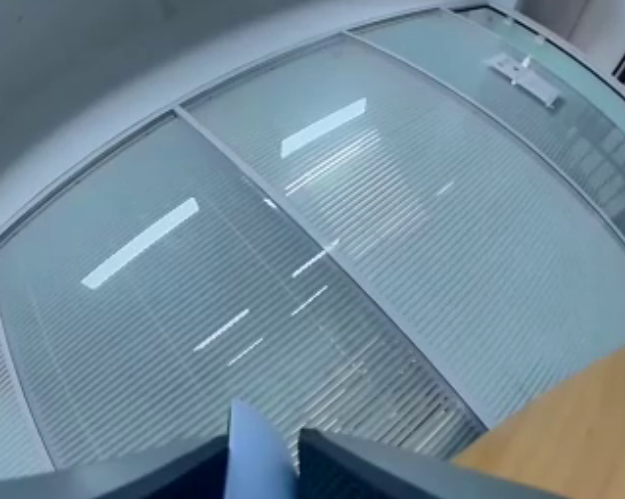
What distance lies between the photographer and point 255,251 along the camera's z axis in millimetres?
925

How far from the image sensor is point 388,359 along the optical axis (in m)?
0.790

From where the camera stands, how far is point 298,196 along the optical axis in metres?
1.022

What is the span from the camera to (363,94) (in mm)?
1330

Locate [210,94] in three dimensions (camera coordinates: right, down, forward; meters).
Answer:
(-0.465, -0.755, 1.309)

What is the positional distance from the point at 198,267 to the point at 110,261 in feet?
1.112

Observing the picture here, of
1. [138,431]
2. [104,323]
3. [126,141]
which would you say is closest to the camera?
[138,431]

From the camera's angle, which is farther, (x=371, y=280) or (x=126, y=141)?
(x=126, y=141)

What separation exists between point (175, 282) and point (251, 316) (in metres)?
0.274

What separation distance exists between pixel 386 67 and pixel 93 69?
1.795 meters

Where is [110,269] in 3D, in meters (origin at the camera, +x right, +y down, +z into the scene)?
(-0.688, 0.051, 0.873)

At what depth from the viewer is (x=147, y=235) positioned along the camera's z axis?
3.080 ft

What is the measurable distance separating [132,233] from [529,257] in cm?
142.4

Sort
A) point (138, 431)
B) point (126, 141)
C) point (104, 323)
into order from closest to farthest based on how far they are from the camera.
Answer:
point (138, 431), point (104, 323), point (126, 141)

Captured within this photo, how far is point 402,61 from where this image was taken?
1509 millimetres

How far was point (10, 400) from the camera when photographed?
61.6 centimetres

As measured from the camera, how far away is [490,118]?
1331 millimetres

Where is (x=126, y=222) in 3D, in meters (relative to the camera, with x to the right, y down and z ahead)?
(-0.677, -0.118, 0.964)

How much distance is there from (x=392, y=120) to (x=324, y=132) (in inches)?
12.36

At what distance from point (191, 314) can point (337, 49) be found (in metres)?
1.583

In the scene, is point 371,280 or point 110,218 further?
point 110,218

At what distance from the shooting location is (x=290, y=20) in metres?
1.727
